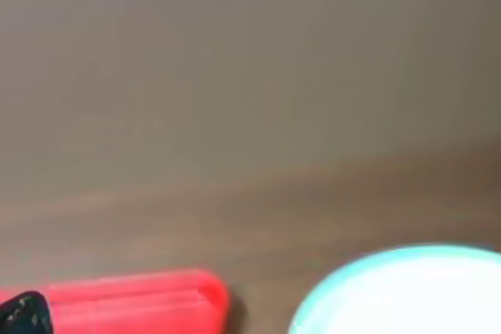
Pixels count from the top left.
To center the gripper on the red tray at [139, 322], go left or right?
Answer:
left
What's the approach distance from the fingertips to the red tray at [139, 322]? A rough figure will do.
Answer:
approx. 24 cm
